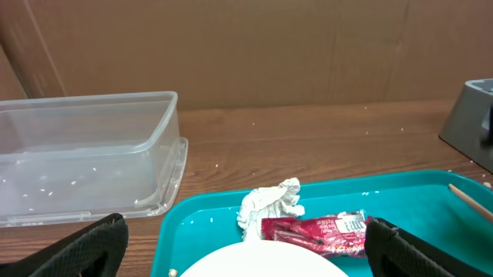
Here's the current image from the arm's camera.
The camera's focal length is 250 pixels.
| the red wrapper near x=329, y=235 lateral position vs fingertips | Right: 9.0 centimetres |
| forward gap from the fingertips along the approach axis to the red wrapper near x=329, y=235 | 12.8 centimetres |
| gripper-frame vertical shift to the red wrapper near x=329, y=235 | Down: 14.2 centimetres |
